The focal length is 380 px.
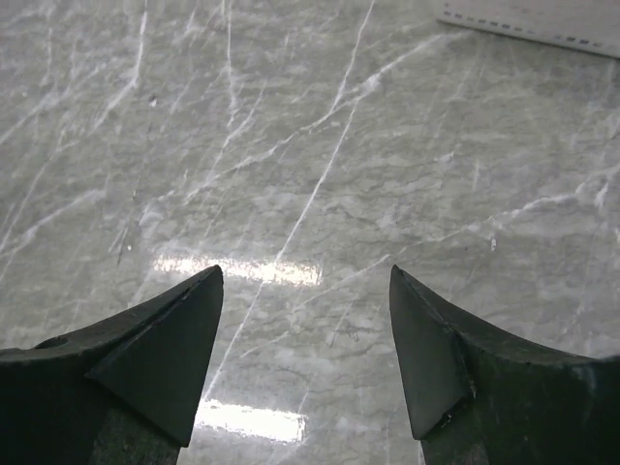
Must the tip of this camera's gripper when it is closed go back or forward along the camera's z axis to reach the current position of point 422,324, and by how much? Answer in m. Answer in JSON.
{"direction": "back", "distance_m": 0.049}

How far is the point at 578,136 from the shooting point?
0.313 meters

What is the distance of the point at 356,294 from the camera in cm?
31.4

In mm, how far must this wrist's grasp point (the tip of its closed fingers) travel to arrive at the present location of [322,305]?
174

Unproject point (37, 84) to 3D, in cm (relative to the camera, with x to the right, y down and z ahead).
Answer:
(-33.2, -17.3, 44.6)

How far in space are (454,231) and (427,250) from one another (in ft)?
0.090

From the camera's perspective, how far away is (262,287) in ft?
1.086

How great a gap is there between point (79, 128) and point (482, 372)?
47.6 cm

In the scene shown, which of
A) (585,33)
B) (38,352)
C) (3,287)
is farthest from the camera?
(3,287)

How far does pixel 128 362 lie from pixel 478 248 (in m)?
0.284

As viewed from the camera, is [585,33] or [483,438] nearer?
[483,438]

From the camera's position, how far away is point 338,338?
308 millimetres

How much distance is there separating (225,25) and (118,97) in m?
0.142

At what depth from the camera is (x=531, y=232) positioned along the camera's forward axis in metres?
0.301

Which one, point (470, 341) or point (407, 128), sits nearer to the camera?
point (470, 341)

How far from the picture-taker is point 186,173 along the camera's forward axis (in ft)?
1.230

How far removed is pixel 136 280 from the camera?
1.167ft

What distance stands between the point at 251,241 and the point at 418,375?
0.837 ft

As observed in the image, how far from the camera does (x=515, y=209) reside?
30.8 centimetres

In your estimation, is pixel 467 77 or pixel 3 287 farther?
pixel 3 287

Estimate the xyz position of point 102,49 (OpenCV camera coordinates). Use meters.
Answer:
(-0.252, -0.212, 0.441)

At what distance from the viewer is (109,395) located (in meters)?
0.071

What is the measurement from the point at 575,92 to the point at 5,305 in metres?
0.570

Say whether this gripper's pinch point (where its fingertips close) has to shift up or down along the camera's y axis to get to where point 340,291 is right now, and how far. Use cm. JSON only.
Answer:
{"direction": "down", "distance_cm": 3.2}

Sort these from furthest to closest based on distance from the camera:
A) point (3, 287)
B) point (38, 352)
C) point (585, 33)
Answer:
point (3, 287) > point (585, 33) > point (38, 352)

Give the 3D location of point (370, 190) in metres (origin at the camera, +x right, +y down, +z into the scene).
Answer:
(0.046, -0.036, 0.335)

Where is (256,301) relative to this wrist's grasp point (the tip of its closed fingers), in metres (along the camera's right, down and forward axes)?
(-0.048, 0.043, 0.180)
